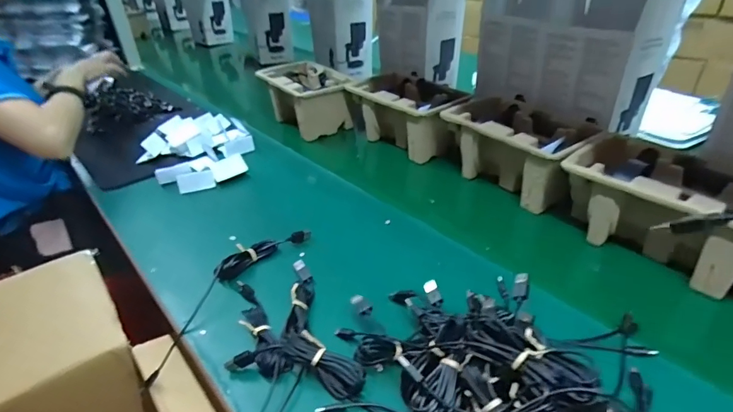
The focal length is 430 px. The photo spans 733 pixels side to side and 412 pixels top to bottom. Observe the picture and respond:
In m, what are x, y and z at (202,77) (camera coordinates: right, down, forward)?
(-0.726, -0.567, 1.879)

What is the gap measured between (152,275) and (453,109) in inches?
21.14

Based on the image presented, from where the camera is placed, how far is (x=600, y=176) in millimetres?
534

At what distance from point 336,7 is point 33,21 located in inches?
39.81

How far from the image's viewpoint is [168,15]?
2.062m

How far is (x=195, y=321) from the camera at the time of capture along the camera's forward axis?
1.605ft

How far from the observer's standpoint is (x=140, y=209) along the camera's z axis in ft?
2.312

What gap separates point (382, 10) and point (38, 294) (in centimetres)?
85.5

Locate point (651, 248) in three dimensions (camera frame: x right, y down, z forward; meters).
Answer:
(0.368, 0.055, 0.549)

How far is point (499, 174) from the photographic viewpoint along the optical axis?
729 mm

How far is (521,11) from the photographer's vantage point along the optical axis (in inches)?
35.31

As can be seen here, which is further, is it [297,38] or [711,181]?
[297,38]

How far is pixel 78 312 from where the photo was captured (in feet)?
2.213

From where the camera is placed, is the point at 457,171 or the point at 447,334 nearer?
the point at 447,334

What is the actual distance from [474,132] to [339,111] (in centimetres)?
34.2

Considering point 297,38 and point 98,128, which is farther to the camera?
point 297,38

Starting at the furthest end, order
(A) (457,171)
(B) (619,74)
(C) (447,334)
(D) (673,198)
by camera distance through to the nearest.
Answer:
(A) (457,171) → (B) (619,74) → (D) (673,198) → (C) (447,334)

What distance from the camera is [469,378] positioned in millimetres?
363

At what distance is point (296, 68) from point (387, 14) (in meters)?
0.255

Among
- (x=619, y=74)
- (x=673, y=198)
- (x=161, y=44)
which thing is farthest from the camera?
(x=161, y=44)

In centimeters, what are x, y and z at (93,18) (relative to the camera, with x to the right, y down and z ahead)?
(-81.7, -56.2, 127.4)

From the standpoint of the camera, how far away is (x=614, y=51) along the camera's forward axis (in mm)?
661

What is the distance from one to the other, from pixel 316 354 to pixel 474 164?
447 millimetres
